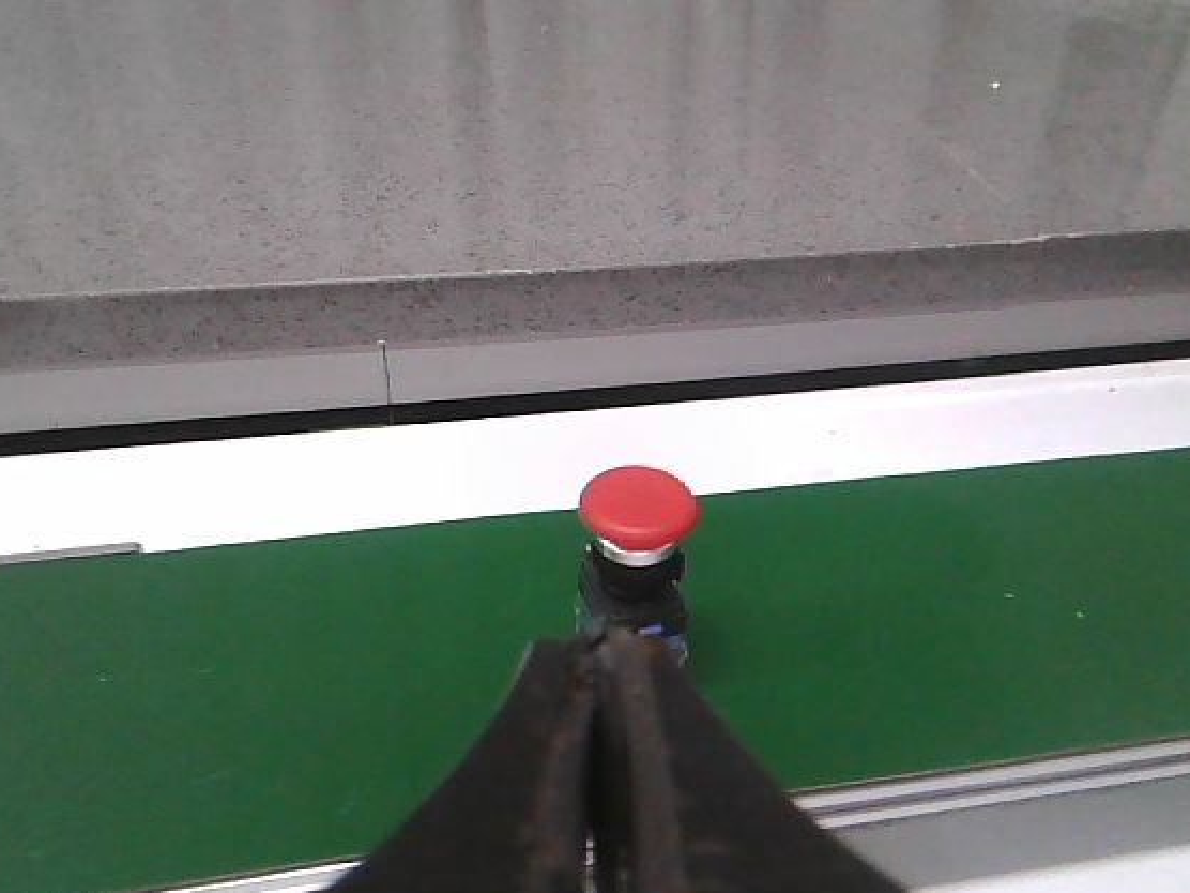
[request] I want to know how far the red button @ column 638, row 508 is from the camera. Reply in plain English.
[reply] Seen from the camera, the red button @ column 638, row 508 lies at a depth of 32.2 cm.
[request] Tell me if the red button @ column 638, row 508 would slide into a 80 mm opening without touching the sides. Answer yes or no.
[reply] yes
